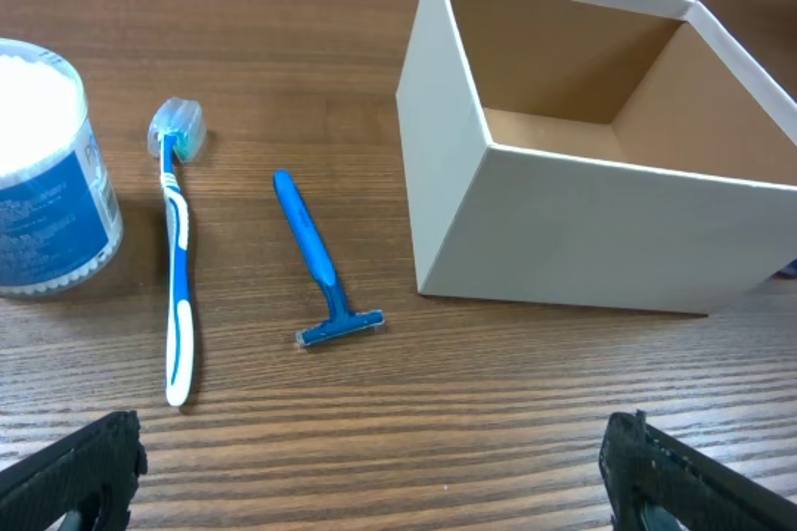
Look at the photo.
Suppose the image were accidentally flipped horizontally. Would the white-lidded blue jar at (8, 192) then show up to the right or left of the blue razor at (346, 322)?
a: left
b: right
b
An arrow drawn on the photo from the blue razor at (346, 322) to the blue toothbrush at (177, 127) points which way horizontally, right or left?
a: right
b: left
b
If the gripper always grabs whichever remaining object is closest to the camera, would it grab the white-lidded blue jar at (8, 192) later than the blue toothbrush at (177, 127)?
a: yes
b: no
b
Towing the blue toothbrush at (177, 127) and the white-lidded blue jar at (8, 192) away from the lens together, is the white-lidded blue jar at (8, 192) the trailing one?
a: no
b: yes
b
Does a band rising from the image's bottom edge touch the blue razor at (346, 322) before it touches the blue toothbrush at (177, 127)?
a: yes
b: no
a
For the blue toothbrush at (177, 127) to have a larger x coordinate than the white-lidded blue jar at (8, 192), which way must the x-axis increase across the image: right or left?
a: left
b: right
b
